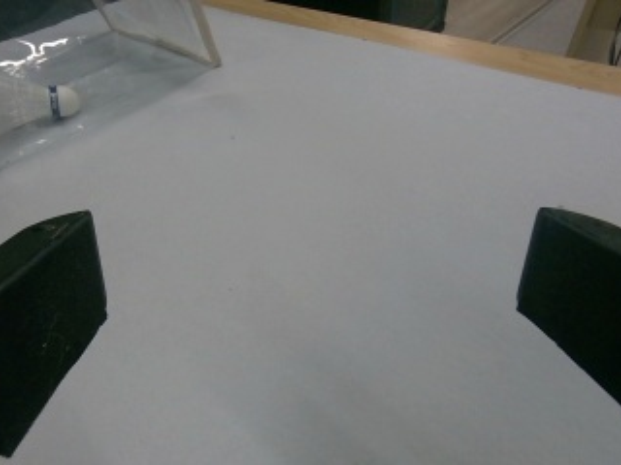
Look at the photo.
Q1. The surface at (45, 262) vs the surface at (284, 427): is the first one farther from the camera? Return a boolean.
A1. False

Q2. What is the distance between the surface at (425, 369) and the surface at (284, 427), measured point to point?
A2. 6.5 cm

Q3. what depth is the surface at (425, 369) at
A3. 18.6 cm

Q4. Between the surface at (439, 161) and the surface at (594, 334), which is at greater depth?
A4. The surface at (439, 161)

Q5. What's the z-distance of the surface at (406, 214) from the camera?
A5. 25.5 cm

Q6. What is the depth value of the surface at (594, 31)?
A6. 122.1 cm

